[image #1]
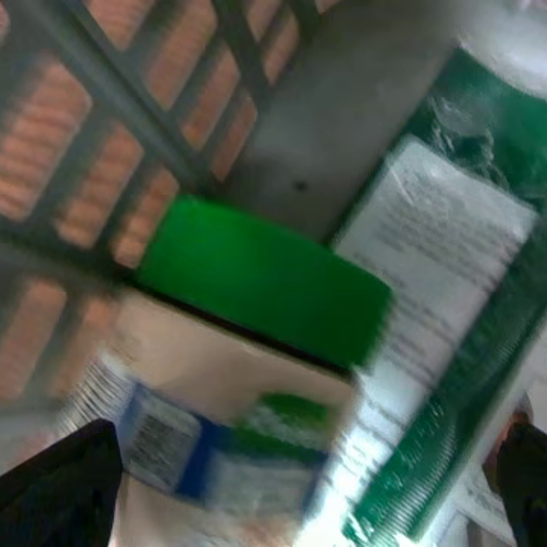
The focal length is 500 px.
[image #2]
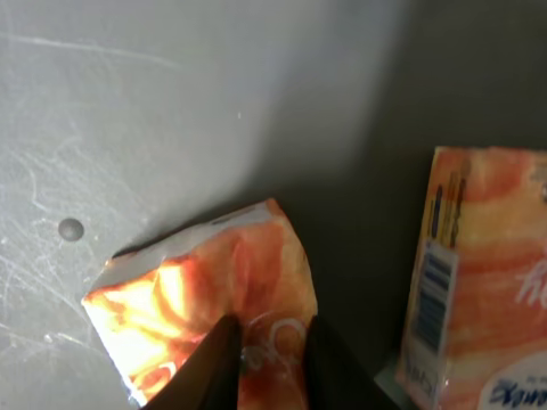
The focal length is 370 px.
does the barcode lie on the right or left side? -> right
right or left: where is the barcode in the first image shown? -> left
